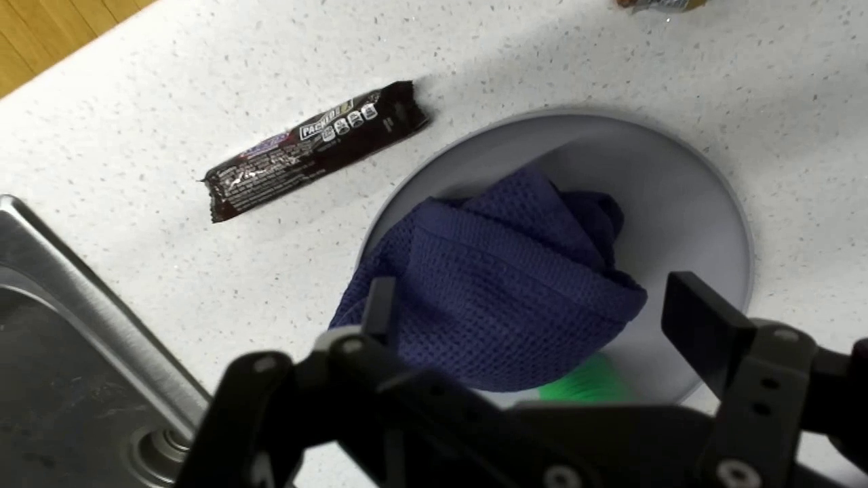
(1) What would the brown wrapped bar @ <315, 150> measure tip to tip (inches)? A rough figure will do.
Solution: 5
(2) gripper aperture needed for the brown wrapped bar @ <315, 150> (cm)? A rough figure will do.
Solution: 3
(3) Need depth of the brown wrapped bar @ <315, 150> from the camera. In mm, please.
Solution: 270
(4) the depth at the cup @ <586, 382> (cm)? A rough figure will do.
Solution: 34
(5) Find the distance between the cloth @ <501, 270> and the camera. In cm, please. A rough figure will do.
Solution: 25
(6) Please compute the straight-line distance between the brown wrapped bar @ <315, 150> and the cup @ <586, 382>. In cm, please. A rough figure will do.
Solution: 24
